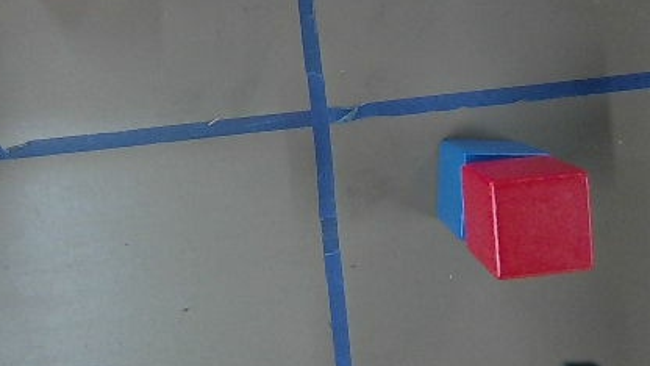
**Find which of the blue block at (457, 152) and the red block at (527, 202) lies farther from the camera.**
The blue block.

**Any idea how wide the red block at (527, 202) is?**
Looks like 61 millimetres.

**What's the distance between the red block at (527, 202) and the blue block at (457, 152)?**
~66 millimetres

